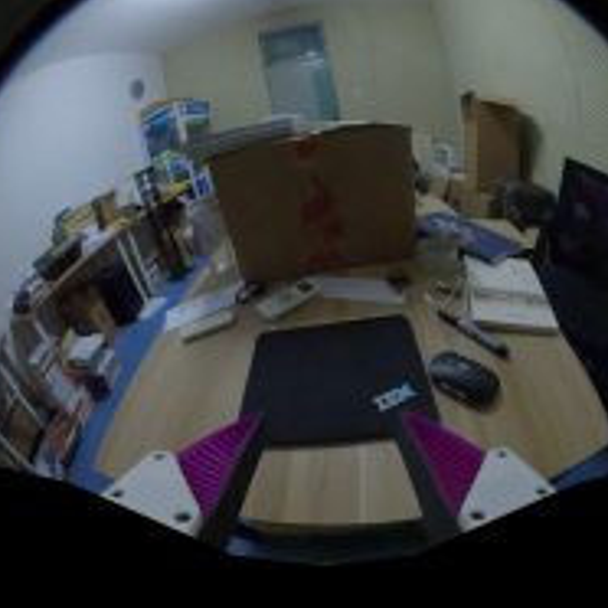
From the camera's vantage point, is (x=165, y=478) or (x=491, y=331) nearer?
(x=165, y=478)

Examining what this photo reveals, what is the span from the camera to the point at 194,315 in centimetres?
61.8

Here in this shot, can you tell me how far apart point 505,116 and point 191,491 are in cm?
232.9

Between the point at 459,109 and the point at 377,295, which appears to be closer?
the point at 377,295

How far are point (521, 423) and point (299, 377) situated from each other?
1.043 ft

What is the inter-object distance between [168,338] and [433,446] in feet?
1.887

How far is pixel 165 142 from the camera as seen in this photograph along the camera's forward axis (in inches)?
108.30

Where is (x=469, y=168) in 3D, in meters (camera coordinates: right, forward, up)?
(1.323, 1.852, 1.119)

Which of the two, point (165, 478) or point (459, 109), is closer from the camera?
point (165, 478)

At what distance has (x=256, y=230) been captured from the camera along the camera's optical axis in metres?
0.582

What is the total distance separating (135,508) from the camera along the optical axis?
5.9 cm

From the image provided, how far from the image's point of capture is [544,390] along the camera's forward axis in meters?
0.275

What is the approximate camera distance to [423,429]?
0.403ft

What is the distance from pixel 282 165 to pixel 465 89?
3.343 meters

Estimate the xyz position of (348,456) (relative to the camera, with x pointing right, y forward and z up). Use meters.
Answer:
(0.048, 0.294, -0.175)

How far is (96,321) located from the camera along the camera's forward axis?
179.5cm

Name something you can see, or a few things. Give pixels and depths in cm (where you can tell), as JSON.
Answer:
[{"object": "large cardboard box", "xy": [312, 201], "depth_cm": 54.8}, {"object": "black mouse mat", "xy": [348, 377], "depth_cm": 38.7}, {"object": "open book", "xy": [508, 295], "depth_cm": 42.7}, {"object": "wooden table", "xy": [580, 433]}, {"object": "black office chair", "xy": [593, 230]}]

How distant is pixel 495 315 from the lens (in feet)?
1.301
